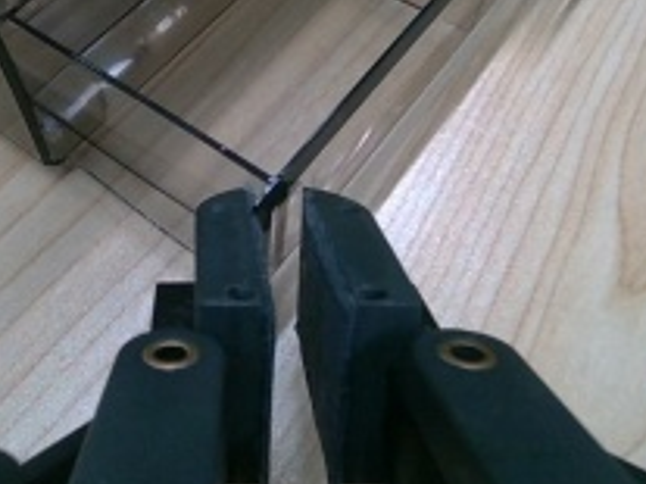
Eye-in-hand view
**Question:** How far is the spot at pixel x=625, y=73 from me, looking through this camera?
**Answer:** 16.1 centimeters.

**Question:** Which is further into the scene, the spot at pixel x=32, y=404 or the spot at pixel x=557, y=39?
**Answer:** The spot at pixel x=557, y=39.

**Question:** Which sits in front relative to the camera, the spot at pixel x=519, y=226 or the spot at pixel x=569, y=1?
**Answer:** The spot at pixel x=519, y=226.

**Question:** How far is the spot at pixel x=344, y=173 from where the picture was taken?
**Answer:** 13.1 centimeters.

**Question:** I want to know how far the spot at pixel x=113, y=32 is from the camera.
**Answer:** 14.9 centimeters.

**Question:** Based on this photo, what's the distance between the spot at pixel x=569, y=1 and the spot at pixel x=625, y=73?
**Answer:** 2.4 centimeters.

